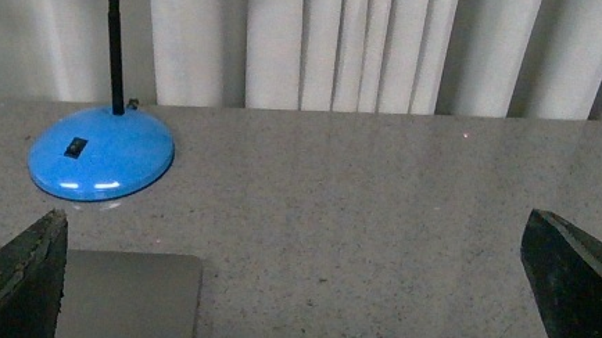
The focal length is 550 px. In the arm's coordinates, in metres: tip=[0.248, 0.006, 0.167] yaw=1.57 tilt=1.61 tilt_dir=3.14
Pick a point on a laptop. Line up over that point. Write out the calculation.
Laptop: pixel (124, 326)
Where the gripper would land: below the picture
Offset right in the picture ≈ -0.091 m
Offset up in the picture ≈ 0.179 m
Picture right, in the arm's axes = (cos(yaw), sin(yaw)) = (cos(1.57), sin(1.57)) = (0.001, 1.000)
Picture up, in the arm's axes = (-sin(yaw), cos(yaw)) = (-1.000, 0.001)
Move = offset right × picture right + offset up × picture up = -0.091 × (0.001, 1.000) + 0.179 × (-1.000, 0.001) = (-0.179, -0.091) m
New position = tip + move = (0.248, 0.006) + (-0.179, -0.091) = (0.069, -0.085) m
Length of the move = √((-0.179)² + (-0.091)²) = 0.201 m
Lined up before moving (within 0.02 m)? 0.201 ≥ 0.02, so no
